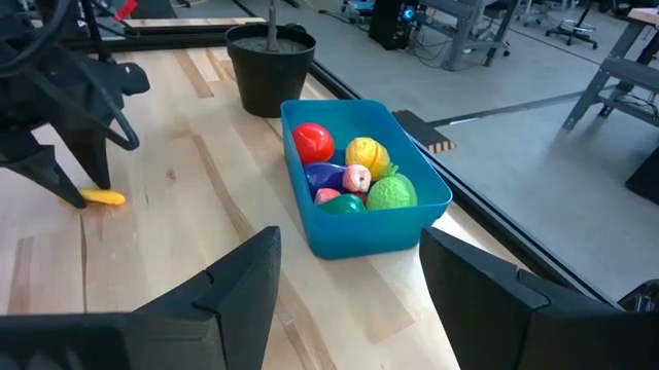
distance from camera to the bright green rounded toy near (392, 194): 31.2 centimetres
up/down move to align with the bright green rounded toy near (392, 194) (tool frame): 6.4 centimetres down
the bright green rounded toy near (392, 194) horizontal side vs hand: right
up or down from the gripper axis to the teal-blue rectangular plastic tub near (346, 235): down
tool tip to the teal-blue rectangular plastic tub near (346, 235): 17.0 centimetres
